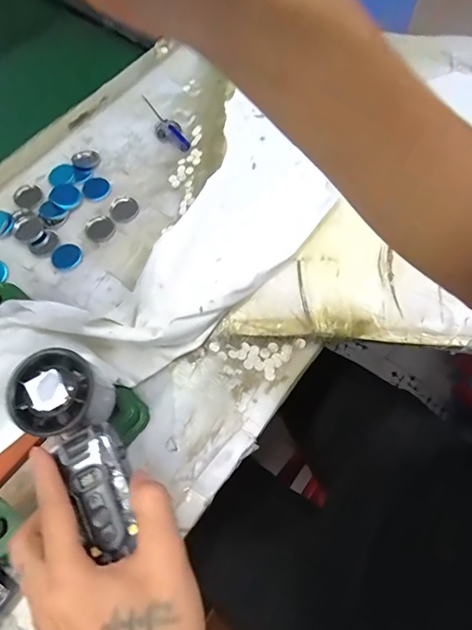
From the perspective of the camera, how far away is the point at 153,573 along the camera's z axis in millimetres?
218

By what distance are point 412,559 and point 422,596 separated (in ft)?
0.10

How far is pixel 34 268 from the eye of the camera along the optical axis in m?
0.42

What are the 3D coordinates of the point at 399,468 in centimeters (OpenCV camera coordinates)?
(17.9, 16.7, 44.0)

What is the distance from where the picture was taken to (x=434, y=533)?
16.22 inches

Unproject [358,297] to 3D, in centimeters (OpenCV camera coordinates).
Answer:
(11.6, -1.7, 38.2)

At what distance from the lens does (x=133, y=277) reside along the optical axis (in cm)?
41.2

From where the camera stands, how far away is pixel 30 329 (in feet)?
1.11

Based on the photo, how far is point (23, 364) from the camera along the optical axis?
26.7 cm

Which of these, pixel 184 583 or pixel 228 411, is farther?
pixel 228 411

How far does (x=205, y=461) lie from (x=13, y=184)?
386 mm

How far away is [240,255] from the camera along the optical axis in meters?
0.38

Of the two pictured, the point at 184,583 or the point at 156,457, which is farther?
the point at 156,457

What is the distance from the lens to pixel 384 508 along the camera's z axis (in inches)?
17.04

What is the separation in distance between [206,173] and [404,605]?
481 millimetres

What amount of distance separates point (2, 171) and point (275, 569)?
21.52 inches

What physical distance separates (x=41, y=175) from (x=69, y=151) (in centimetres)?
4.7

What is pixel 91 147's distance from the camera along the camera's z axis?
492 mm

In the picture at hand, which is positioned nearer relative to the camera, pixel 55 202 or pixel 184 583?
pixel 184 583

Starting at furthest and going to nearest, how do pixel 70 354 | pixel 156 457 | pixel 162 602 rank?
pixel 156 457, pixel 70 354, pixel 162 602

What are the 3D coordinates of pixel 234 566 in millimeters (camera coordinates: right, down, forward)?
(-1, 255, 409)

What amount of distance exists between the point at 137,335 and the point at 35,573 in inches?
6.56

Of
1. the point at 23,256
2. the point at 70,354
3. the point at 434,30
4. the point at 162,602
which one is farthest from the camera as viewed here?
the point at 434,30
